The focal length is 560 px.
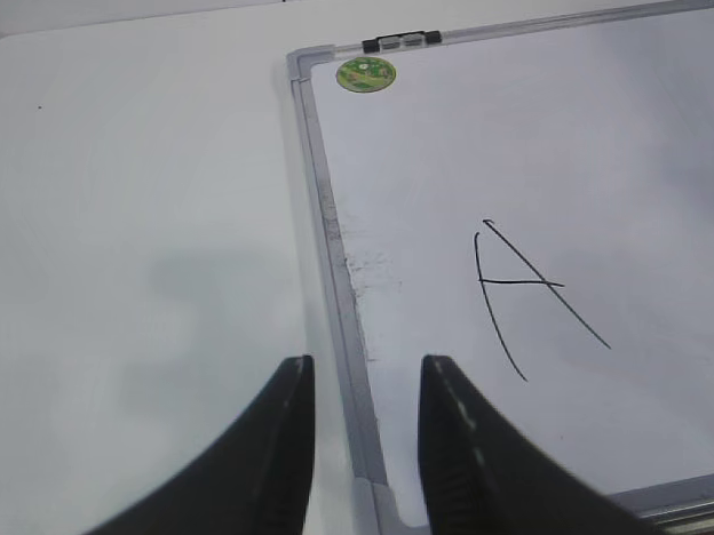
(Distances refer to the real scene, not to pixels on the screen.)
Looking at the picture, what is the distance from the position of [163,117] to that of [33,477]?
0.31 metres

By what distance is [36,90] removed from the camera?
52.5 centimetres

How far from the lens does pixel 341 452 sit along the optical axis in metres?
0.31

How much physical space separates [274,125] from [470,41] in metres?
0.21

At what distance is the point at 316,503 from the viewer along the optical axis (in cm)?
29.8

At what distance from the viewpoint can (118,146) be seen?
0.47 m

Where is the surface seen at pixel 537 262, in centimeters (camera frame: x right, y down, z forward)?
(12.2, -0.4, 38.2)

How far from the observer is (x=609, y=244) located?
0.39 m

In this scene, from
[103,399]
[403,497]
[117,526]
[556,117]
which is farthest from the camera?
[556,117]

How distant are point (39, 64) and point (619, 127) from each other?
54.0 centimetres

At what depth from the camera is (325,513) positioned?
0.29 meters

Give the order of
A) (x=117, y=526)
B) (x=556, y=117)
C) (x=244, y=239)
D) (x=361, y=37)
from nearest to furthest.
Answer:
(x=117, y=526)
(x=244, y=239)
(x=556, y=117)
(x=361, y=37)

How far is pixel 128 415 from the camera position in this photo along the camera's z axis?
332 millimetres

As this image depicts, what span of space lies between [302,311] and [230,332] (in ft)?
0.16

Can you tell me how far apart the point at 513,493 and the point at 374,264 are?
317 mm

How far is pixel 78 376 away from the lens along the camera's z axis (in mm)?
348

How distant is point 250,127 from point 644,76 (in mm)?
350

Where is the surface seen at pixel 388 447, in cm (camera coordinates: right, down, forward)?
(1.7, 9.9, 31.3)

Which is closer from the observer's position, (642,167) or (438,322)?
(438,322)

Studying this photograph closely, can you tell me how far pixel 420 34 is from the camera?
0.55m

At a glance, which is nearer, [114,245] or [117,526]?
[117,526]

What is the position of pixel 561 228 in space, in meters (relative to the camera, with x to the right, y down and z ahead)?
(0.144, -0.028, 0.399)

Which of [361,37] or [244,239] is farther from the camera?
[361,37]
